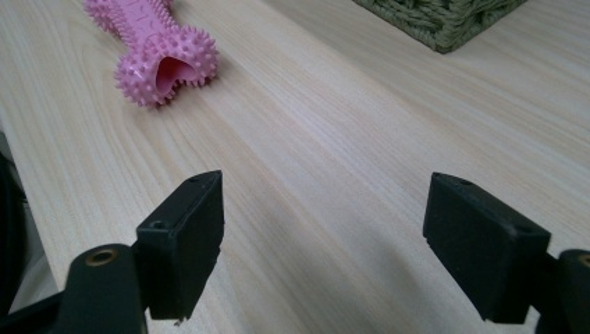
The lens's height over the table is 129 mm.
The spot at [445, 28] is 16 mm above the table.
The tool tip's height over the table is 28 mm.
